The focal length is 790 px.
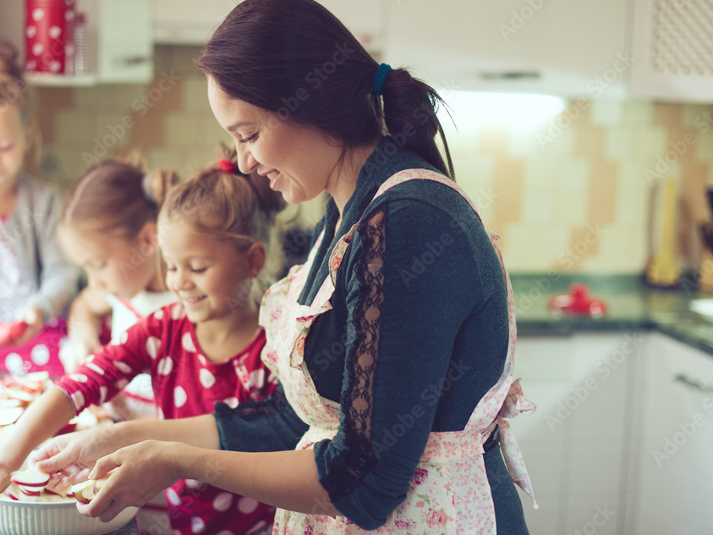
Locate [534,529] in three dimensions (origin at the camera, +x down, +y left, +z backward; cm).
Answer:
(79, -54, -238)

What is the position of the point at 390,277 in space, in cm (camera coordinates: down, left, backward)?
(1, -3, -81)

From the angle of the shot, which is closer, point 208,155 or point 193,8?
point 193,8

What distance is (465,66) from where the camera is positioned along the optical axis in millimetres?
2265

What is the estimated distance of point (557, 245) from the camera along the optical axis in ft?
9.00

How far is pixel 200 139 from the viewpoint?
8.54 ft

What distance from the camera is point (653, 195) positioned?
9.00 ft

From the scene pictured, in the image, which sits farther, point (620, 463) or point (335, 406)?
point (620, 463)

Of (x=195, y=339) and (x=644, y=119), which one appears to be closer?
(x=195, y=339)

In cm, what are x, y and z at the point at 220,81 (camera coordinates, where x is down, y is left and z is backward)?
(-22, 16, -94)

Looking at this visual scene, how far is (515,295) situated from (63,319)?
139 cm

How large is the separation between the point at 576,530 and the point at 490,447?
1.54m

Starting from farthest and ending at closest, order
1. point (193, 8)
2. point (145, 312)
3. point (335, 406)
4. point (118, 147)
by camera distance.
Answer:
point (118, 147) > point (193, 8) > point (145, 312) > point (335, 406)

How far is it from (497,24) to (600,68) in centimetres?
33

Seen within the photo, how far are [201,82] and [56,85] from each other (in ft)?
1.50

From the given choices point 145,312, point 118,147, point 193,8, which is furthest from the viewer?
point 118,147

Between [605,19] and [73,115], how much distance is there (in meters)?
1.67

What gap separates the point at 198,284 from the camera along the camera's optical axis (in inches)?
52.1

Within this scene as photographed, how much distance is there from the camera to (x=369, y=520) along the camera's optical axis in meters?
0.88

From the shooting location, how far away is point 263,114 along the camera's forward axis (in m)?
0.94

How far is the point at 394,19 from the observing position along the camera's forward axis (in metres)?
2.22

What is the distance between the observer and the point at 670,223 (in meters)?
2.69

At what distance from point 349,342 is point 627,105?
85.1 inches
